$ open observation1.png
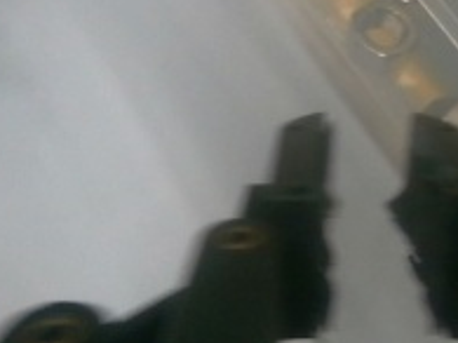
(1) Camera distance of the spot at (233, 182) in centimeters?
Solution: The range from the camera to the spot at (233, 182) is 27cm.
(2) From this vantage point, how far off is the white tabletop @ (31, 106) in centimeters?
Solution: Relative to the camera, the white tabletop @ (31, 106) sits at a depth of 29cm.
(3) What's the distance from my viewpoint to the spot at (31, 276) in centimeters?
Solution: Seen from the camera, the spot at (31, 276) lies at a depth of 26cm.
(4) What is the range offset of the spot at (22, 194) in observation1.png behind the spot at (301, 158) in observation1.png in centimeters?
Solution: The difference in camera distance, the spot at (22, 194) in observation1.png minus the spot at (301, 158) in observation1.png, is 18cm.
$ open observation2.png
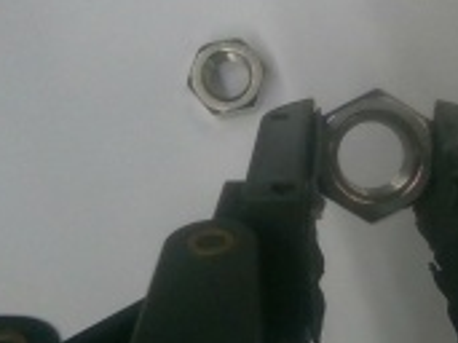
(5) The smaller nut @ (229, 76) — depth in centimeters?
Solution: The distance from the camera to the smaller nut @ (229, 76) is 18cm.
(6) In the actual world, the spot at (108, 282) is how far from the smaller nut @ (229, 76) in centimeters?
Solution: Taking depth into account, the spot at (108, 282) and the smaller nut @ (229, 76) are 7cm apart.
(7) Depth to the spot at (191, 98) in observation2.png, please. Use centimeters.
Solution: The spot at (191, 98) in observation2.png lies at roughly 18cm from the camera.
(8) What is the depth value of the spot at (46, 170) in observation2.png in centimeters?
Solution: The spot at (46, 170) in observation2.png has a depth from the camera of 19cm.
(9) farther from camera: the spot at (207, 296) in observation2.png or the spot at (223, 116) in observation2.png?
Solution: In terms of distance to the camera, between the spot at (207, 296) in observation2.png and the spot at (223, 116) in observation2.png the larger belongs to the spot at (223, 116) in observation2.png.
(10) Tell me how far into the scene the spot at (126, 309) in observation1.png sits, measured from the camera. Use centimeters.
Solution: The spot at (126, 309) in observation1.png appears at a camera distance of 25cm.
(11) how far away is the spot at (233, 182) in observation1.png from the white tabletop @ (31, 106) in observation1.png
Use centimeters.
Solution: Straight-line distance, the white tabletop @ (31, 106) in observation1.png to the spot at (233, 182) in observation1.png: 11cm.
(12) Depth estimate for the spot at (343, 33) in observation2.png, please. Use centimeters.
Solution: In camera coordinates, the spot at (343, 33) in observation2.png has a depth of 18cm.
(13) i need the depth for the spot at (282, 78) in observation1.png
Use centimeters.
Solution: Measured from the camera, the spot at (282, 78) in observation1.png is 29cm away.
